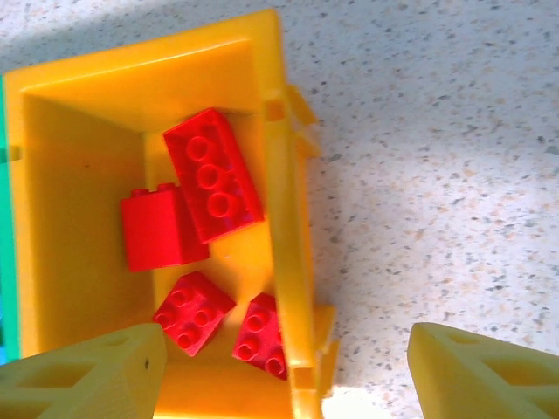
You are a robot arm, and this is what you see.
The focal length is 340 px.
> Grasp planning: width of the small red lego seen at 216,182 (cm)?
It measures about 3.4 centimeters.
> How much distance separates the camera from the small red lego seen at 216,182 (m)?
Approximately 0.175 meters.
